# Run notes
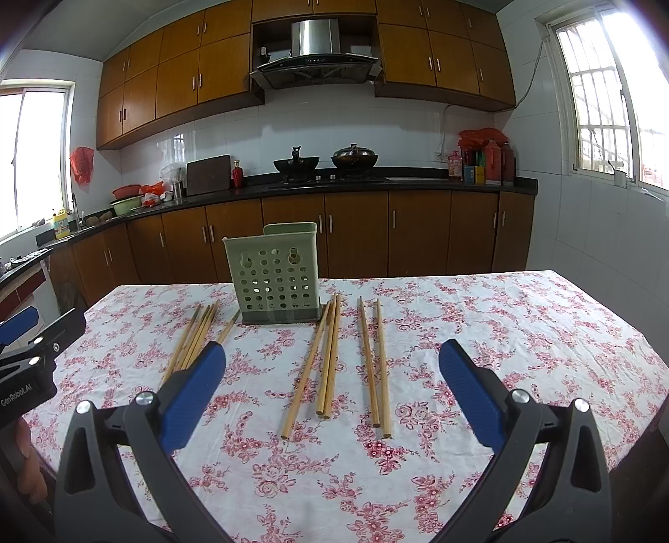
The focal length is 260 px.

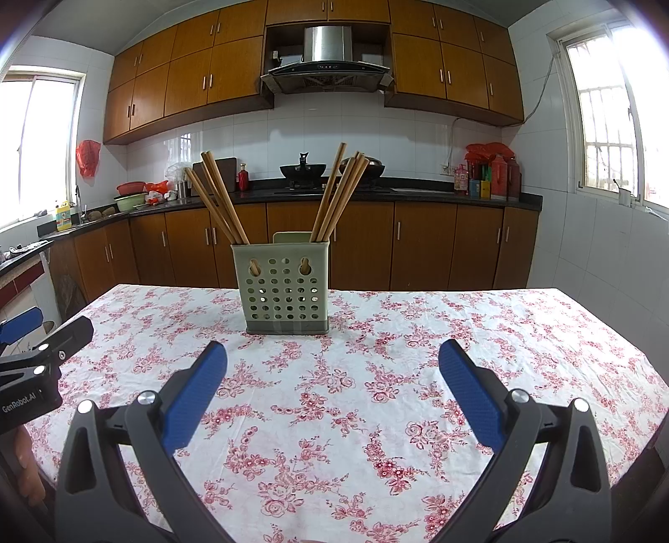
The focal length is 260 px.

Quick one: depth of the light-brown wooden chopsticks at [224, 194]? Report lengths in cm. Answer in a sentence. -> I'd say 27 cm.
